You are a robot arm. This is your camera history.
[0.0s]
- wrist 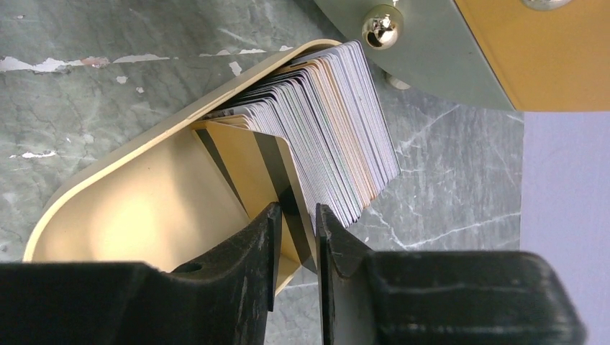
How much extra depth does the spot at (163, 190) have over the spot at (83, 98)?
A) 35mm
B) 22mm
B
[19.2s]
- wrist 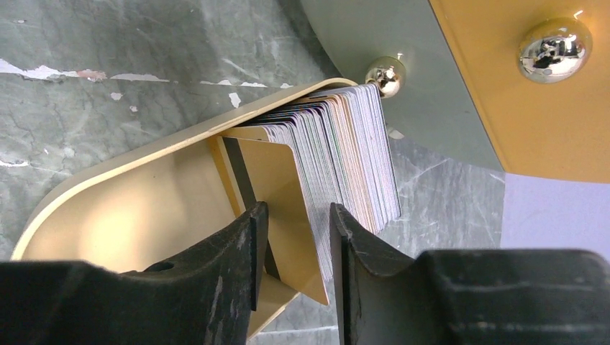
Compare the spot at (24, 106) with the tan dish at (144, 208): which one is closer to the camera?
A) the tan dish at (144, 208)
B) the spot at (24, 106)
B
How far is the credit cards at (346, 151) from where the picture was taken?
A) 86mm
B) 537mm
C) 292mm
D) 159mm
D
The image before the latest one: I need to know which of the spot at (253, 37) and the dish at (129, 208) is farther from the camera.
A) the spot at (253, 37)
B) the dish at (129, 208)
A
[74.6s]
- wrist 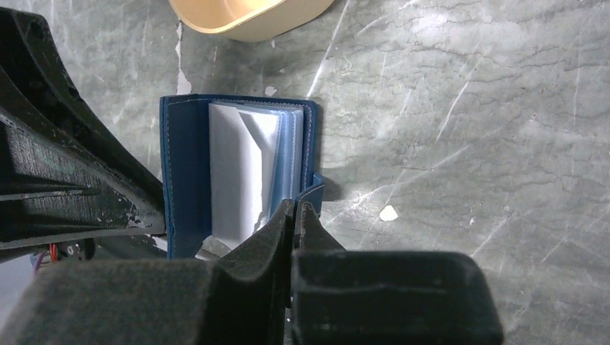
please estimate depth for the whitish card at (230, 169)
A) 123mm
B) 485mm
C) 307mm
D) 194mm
D
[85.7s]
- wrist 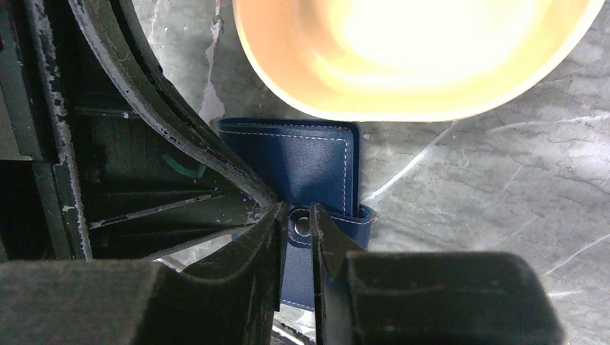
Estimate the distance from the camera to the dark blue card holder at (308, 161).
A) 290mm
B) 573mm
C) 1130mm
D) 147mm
D
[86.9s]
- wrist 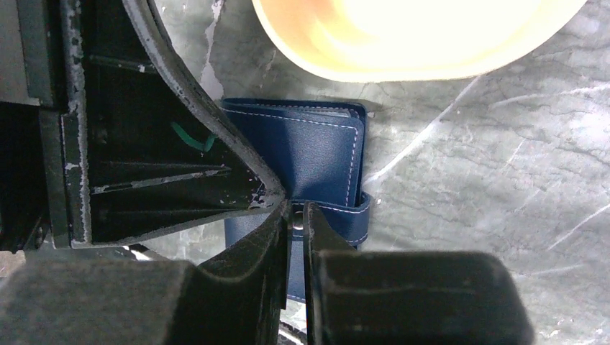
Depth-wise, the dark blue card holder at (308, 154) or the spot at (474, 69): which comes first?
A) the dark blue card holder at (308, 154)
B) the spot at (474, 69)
B
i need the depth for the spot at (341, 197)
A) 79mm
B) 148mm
B
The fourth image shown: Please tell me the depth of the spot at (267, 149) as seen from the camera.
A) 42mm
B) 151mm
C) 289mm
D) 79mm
B
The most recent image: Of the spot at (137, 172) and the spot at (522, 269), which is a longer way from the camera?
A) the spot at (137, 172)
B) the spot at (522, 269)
B
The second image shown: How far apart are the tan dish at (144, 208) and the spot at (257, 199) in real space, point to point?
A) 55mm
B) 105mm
A
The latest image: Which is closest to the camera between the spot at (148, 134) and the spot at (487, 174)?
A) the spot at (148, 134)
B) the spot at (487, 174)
A
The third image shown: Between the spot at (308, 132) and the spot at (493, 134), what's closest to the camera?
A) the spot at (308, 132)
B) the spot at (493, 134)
B
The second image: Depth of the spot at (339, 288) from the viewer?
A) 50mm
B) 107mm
B
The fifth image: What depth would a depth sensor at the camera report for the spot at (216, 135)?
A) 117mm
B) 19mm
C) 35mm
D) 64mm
A
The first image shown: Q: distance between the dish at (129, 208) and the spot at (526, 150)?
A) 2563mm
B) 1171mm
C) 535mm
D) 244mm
C
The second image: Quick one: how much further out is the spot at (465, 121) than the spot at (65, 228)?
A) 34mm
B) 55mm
B
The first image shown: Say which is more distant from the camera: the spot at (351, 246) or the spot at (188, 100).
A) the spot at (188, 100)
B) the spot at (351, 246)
A
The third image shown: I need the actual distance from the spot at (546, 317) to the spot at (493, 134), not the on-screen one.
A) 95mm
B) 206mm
A
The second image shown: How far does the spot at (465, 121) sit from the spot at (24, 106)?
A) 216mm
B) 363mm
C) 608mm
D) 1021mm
A
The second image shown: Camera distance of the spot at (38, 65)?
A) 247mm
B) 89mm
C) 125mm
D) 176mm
C
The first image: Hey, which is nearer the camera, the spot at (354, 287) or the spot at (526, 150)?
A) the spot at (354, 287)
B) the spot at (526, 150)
A
